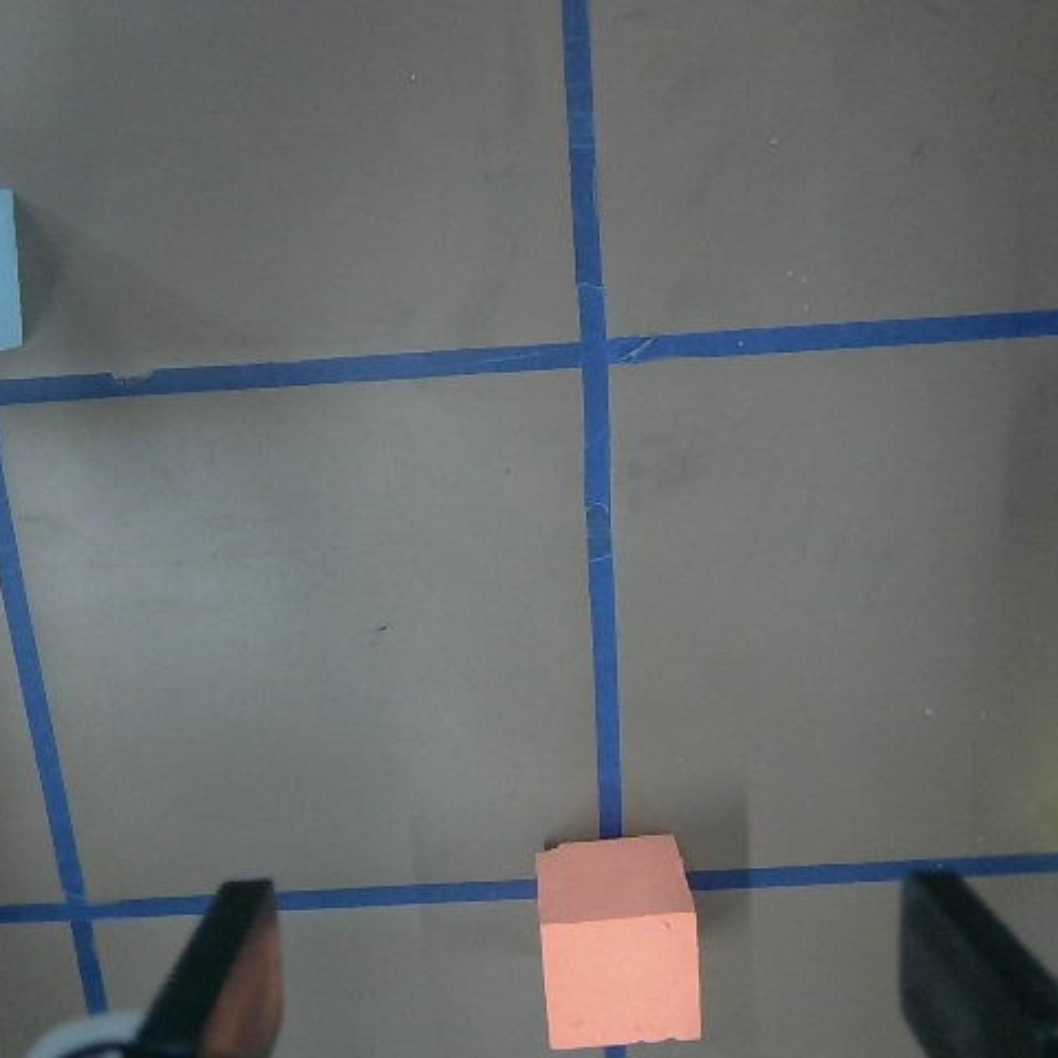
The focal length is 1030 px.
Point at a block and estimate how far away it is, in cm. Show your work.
Pixel: (613, 898)
Edge pixels: (544, 948), (695, 936)
Apparent size = √((695 − 544)² + (948 − 936)²) = 151 px
Actual size ≈ 6.0 cm
Distance from the camera = focal length × actual size ÷ apparent size = 1030 × 6.0 ÷ 151 = 40.9 cm
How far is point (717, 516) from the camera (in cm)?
42.0
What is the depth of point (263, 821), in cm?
46.0
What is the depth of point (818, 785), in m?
0.451
